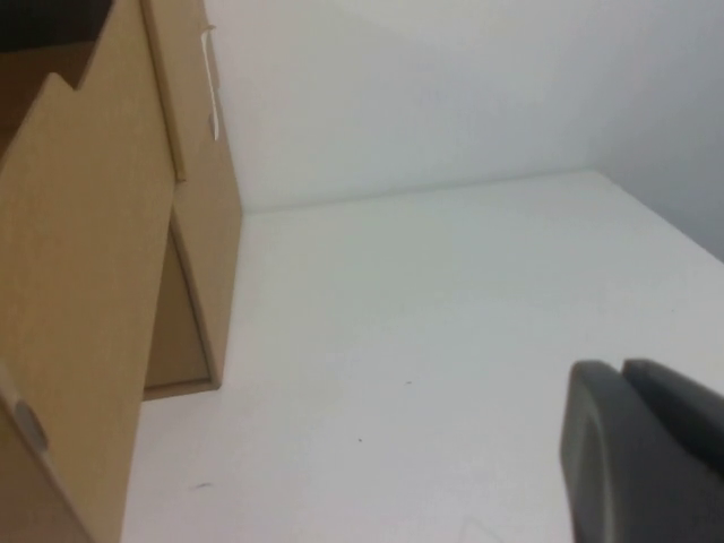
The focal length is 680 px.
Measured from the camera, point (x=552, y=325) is 50.0 cm away.
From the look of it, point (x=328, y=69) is 66.8 cm from the camera.
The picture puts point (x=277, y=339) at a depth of 52.2 cm.
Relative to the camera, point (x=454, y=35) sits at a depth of 66.3 cm.
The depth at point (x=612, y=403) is 8.8 cm.
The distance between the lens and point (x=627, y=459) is 6.7 cm.
